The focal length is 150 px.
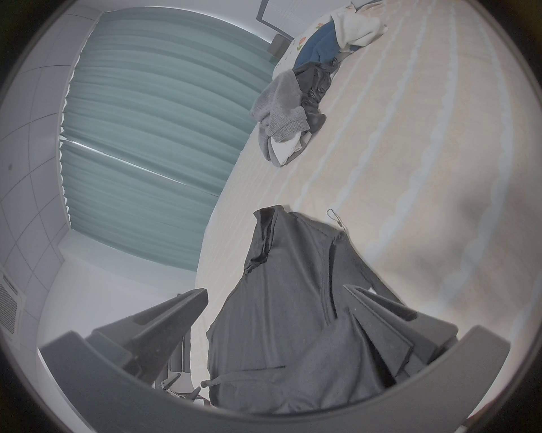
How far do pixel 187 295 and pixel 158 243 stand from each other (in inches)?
100.39

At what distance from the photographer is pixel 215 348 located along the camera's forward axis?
361 mm

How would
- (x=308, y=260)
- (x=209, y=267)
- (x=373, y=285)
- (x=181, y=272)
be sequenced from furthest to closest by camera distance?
(x=181, y=272), (x=209, y=267), (x=308, y=260), (x=373, y=285)

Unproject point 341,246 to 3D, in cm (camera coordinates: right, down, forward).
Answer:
(8.2, 3.5, 15.8)

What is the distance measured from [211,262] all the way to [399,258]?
812 mm

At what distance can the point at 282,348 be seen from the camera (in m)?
0.167

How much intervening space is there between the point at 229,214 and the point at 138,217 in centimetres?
185.2

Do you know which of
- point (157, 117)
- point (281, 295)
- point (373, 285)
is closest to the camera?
point (373, 285)

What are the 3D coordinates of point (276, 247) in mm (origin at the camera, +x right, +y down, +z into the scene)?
(10, 55, 261)

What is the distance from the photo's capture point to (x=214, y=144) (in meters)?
1.372

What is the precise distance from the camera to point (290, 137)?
0.282 meters

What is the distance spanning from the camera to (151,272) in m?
1.918

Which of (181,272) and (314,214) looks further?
(181,272)

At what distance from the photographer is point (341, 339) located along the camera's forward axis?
4.48 inches

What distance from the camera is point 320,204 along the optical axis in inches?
8.37

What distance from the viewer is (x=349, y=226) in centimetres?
16.1

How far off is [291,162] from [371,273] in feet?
0.934

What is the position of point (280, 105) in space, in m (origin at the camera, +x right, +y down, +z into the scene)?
(0.021, -0.227, 0.256)

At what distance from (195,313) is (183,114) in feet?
5.529

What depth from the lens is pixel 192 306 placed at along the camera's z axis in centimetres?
7.1

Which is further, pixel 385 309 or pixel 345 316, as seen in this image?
pixel 345 316

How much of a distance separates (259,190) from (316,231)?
0.301 meters

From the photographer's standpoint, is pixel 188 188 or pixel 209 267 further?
pixel 188 188
